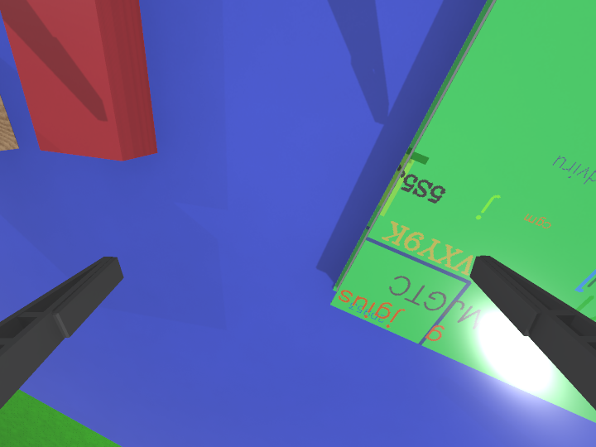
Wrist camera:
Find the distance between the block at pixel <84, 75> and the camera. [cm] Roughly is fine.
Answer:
11 centimetres
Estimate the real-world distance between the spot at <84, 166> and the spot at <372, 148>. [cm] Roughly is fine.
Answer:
15 centimetres
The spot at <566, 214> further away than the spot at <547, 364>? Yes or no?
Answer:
No
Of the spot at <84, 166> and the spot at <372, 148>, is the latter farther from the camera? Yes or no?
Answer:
No
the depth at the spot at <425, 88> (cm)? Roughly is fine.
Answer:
10 centimetres
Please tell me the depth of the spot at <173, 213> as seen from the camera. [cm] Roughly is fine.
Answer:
15 centimetres
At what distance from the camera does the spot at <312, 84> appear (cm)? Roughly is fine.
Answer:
11 centimetres
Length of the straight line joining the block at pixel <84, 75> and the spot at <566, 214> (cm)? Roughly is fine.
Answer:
18 centimetres
